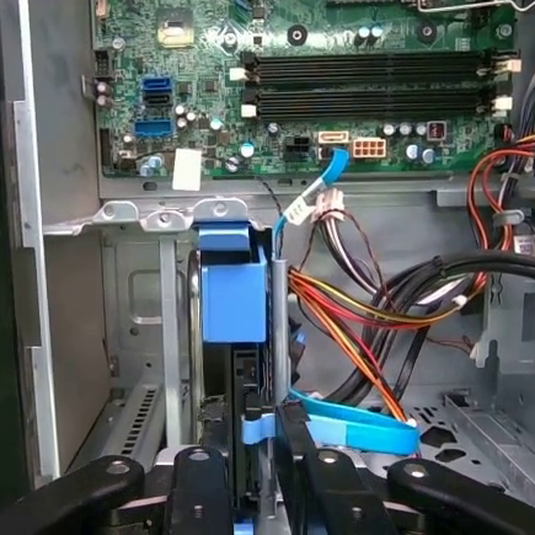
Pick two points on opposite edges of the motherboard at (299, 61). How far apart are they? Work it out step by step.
True size ≈ 23.8 cm
Endpoints: (96, 61), (512, 61)
Size in the image = 512 − 96 = 416 px
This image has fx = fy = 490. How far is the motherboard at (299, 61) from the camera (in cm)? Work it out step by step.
Depth = focal length × true size ÷ size in the image = 490 × 23.8 ÷ 416 = 28.0 cm
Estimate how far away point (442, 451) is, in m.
0.265
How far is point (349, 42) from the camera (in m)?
0.288
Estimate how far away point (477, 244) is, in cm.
30.0
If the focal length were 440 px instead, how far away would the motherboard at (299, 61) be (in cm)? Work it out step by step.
Depth = focal length × true size ÷ size in the image = 440 × 23.8 ÷ 416 = 25.2 cm
